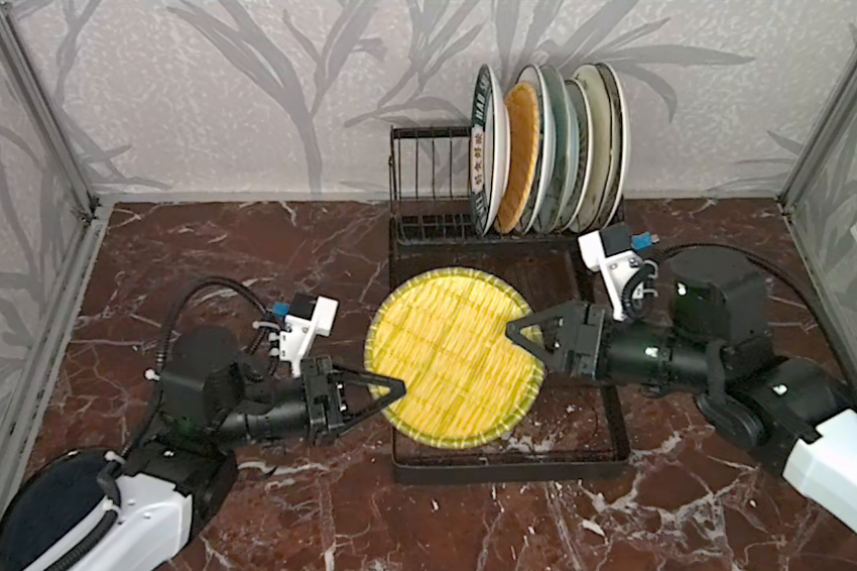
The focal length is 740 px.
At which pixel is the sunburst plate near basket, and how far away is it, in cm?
(590, 73), 84.8 cm
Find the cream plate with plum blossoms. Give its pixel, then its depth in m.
(610, 122), 0.792 m
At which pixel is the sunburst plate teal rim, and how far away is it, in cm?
(611, 83), 81.2 cm
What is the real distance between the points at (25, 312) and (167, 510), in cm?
67.1
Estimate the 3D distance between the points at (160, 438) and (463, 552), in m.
0.404
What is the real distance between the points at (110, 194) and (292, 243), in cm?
35.2
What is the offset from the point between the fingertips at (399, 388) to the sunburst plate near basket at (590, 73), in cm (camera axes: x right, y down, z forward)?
21.7, -34.3, 10.5
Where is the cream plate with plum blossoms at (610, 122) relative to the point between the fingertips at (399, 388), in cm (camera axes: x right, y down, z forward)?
22.5, -27.6, 4.9
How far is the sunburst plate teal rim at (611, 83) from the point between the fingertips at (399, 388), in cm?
40.3
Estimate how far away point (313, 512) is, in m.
0.909
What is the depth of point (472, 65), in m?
1.104
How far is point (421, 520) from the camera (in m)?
0.906
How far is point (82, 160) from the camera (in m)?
1.222
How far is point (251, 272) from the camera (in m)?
1.161
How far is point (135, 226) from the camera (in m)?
1.223
